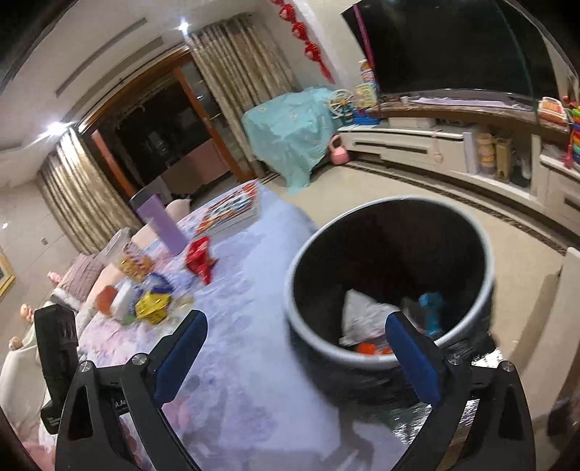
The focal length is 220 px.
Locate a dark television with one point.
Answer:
[453, 47]

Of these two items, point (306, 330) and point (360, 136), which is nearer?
point (306, 330)

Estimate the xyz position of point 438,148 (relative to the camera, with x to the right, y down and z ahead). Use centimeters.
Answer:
(74.5, -51.6, 89.0)

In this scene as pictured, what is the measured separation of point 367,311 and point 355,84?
6.531 feet

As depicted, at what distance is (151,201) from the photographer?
46.3cm

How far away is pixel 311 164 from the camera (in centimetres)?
177.7

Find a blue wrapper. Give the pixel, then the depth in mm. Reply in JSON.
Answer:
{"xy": [431, 312], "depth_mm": 234}

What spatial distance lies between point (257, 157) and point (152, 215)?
211.3 cm

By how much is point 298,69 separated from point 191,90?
4.289 feet

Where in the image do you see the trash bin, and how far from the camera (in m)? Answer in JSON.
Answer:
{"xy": [301, 326], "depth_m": 0.174}

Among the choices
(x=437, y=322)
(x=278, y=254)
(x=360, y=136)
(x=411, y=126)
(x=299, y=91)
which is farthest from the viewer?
(x=299, y=91)

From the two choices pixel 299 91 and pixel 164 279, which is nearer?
pixel 164 279

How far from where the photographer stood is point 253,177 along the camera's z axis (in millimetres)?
2753

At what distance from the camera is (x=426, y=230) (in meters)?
0.23

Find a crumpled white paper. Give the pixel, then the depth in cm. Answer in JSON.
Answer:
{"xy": [363, 315], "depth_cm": 27.9}

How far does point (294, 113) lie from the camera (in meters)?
1.77

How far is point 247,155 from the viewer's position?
248.8cm

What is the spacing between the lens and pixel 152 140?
2.73m

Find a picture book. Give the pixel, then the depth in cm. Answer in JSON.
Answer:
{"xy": [228, 212], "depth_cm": 48.4}

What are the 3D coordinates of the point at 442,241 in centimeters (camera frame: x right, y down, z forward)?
(17.1, -0.8, 21.8)

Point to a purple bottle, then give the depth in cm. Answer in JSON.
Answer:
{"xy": [161, 223], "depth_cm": 48.7}

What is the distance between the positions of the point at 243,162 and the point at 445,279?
2855mm

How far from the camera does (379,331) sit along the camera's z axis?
0.25 metres
